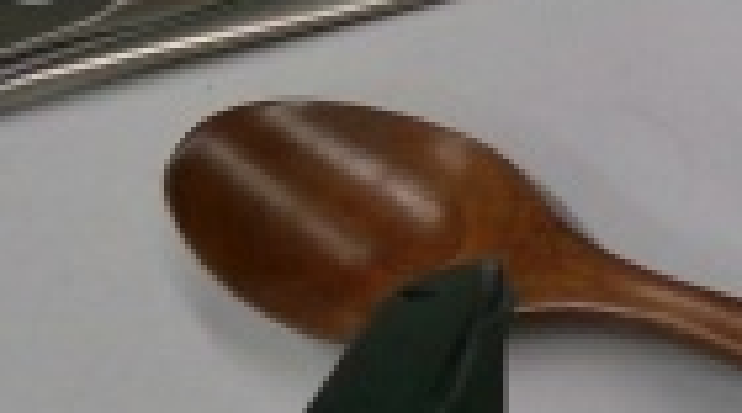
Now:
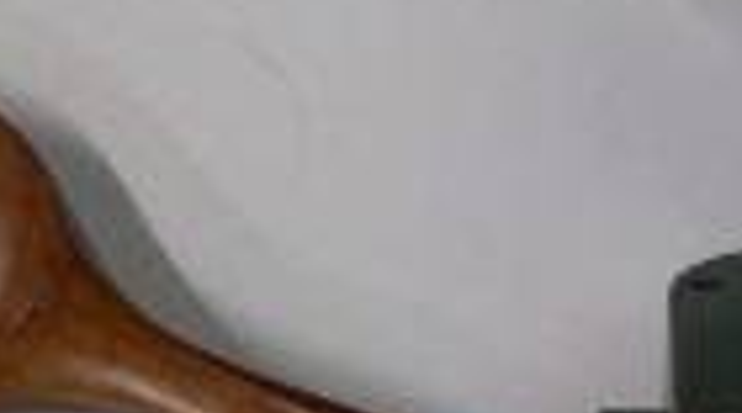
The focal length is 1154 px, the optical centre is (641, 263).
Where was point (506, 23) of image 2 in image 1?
out of view
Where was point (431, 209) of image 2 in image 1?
out of view
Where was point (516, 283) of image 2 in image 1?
out of view
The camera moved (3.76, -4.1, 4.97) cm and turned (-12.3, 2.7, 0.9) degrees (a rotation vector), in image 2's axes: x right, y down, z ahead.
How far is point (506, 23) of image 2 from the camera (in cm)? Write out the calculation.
In image 1: out of view, so can't triangulate
Depth by eye ≈ 13.1 cm
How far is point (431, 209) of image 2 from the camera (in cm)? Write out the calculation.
In image 1: out of view, so can't triangulate
Depth by eye ≈ 12.3 cm
